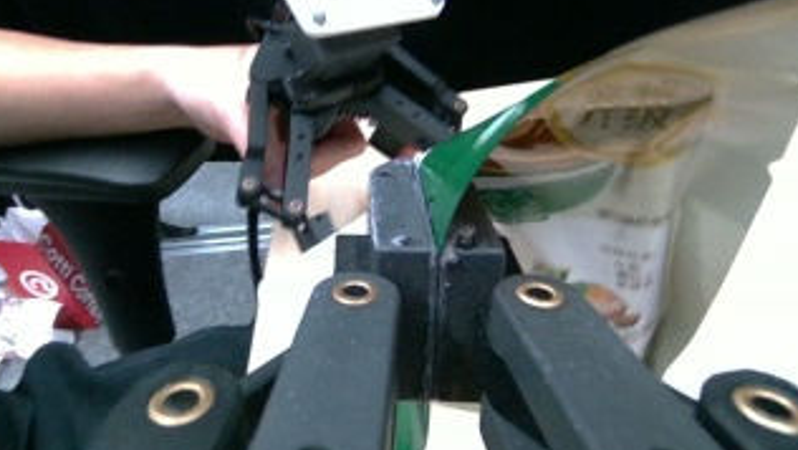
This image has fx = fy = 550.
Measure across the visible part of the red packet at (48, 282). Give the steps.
Physical size: about 29.5 cm
Opposite edges: (5, 213), (76, 327)
Apparent size = sqrt((76 - 5)^2 + (327 - 213)^2) = 134 px
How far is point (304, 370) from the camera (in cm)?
5.6
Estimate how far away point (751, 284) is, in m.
0.289
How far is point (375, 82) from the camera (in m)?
0.269
